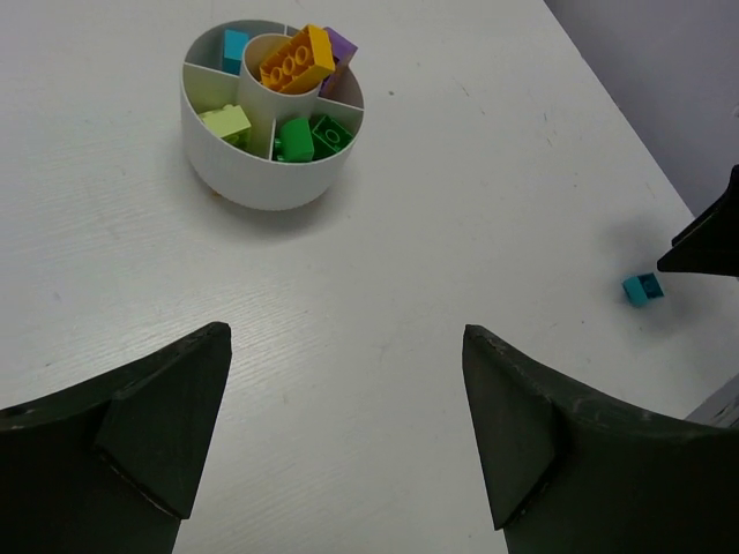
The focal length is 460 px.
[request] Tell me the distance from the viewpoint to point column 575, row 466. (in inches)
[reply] The camera is 2.8 in from point column 575, row 466.
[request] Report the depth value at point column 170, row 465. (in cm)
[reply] 10.5 cm or so.
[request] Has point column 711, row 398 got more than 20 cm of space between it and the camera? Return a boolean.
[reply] True
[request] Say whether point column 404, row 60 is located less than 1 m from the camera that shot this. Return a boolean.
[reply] True
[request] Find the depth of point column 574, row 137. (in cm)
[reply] It's about 62.6 cm away.
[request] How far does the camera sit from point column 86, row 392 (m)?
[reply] 0.087 m, roughly.
